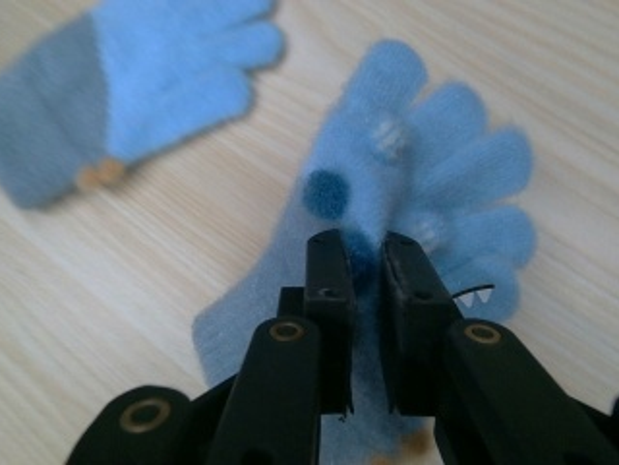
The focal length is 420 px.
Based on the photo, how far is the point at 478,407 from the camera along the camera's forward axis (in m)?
0.053

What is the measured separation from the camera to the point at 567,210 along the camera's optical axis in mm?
154

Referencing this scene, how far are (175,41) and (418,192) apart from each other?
0.132 metres

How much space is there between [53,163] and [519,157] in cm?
16.4

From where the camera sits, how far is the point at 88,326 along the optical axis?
167 millimetres

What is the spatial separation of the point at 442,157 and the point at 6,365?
18.0 cm

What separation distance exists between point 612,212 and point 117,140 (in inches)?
7.52

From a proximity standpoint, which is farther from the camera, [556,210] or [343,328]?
[556,210]

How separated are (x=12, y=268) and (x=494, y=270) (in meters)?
0.184

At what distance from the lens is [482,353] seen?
61mm

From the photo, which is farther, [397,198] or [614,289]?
[614,289]

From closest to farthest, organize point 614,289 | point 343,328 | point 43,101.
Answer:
point 343,328, point 614,289, point 43,101

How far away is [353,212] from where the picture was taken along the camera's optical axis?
0.285 ft

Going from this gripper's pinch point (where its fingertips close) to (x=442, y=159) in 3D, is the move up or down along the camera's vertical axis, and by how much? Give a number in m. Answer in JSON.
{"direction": "up", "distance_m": 0.024}

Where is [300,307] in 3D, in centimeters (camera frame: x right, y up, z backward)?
(-0.2, -1.3, -7.6)

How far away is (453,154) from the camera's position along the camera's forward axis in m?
0.100

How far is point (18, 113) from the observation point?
167mm

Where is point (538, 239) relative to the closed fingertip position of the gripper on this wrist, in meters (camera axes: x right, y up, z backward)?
(0.074, 0.004, -0.041)

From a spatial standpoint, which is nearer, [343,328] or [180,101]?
[343,328]

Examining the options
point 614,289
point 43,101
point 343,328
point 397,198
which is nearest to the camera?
point 343,328

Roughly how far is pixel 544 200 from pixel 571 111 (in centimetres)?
3.8

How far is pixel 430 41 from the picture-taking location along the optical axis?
173 mm

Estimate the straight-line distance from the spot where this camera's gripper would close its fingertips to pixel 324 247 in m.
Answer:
0.030

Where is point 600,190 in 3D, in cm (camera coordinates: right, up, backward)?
(10.9, 1.6, -15.4)

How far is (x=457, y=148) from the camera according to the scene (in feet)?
0.330

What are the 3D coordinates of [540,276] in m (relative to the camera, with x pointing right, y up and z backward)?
(0.084, -0.016, -0.151)

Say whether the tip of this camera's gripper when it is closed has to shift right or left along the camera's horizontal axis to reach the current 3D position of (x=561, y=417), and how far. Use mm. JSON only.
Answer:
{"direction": "right", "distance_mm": 19}
